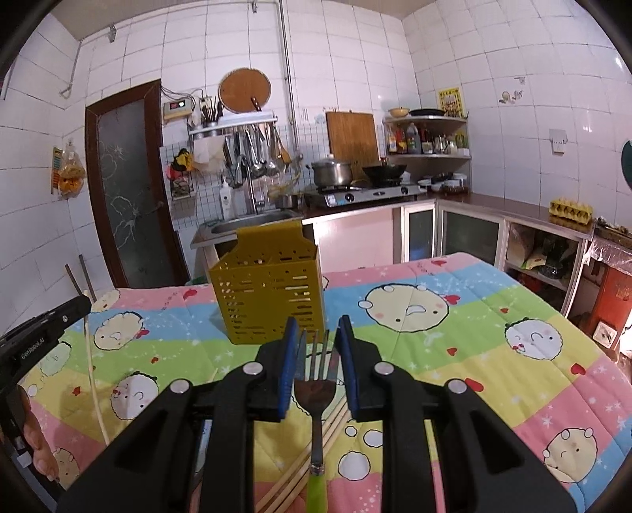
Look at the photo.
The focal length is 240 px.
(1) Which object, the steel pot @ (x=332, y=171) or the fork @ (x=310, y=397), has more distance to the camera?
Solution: the steel pot
